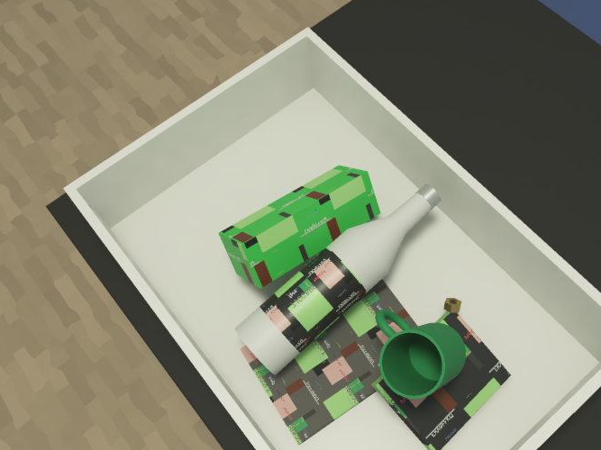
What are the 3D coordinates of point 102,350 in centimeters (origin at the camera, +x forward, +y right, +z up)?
(158.6, -48.2, -30.6)

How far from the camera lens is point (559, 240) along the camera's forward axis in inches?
33.77

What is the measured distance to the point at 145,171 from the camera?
89.2cm

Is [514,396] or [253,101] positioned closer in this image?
[514,396]

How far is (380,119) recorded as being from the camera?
871mm

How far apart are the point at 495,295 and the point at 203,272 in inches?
15.65

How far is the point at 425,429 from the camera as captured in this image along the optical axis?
0.737 metres

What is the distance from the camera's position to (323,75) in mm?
944

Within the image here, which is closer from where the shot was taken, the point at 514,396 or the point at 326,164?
the point at 514,396

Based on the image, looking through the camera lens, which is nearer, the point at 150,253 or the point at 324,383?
the point at 324,383

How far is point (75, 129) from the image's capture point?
6.197 feet

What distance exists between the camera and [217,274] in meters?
0.885

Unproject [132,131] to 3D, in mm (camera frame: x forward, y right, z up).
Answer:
(1865, -484, 268)

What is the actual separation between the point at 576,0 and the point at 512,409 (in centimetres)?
143.2

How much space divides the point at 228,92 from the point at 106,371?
93.8 centimetres

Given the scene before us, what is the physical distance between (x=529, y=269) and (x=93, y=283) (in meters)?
1.209

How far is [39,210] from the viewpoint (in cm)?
178.0

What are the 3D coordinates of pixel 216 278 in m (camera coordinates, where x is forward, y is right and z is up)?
(0.882, -0.115, -0.074)

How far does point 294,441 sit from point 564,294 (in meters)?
0.372

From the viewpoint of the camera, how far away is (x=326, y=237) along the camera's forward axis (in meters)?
0.816

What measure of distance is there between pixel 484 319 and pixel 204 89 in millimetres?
1319
